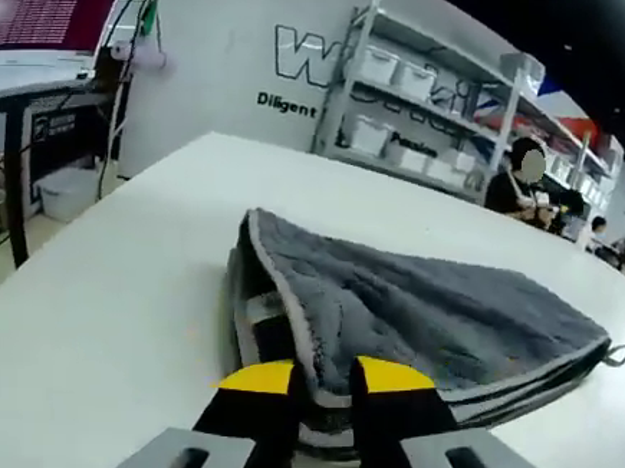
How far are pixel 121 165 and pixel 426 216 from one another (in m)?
2.686

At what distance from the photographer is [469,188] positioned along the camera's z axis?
2453mm

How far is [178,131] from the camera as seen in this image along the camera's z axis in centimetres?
237.1

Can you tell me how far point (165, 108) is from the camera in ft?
7.359

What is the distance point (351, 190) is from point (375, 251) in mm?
436

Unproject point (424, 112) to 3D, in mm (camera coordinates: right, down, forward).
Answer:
(1091, -1186, 2673)

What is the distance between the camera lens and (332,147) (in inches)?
83.20

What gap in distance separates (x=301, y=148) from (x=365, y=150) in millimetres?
636

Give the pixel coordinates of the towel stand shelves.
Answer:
(434, 112)

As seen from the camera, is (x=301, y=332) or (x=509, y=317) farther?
(x=509, y=317)

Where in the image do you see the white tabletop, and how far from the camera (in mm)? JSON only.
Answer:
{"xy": [88, 313], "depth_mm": 141}

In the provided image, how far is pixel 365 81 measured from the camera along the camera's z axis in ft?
6.268

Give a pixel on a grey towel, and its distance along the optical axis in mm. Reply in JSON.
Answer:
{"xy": [420, 320], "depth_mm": 176}

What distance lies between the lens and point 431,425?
65 millimetres

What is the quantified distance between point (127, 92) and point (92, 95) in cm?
49.6

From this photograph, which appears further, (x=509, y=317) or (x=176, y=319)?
(x=509, y=317)

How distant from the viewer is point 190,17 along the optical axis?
6.369 feet

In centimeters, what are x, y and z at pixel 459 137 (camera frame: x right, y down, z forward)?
(156.2, -103.4, 287.5)

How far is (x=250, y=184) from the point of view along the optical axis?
0.483 metres

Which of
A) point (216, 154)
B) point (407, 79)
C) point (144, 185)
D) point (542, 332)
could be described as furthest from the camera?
point (407, 79)
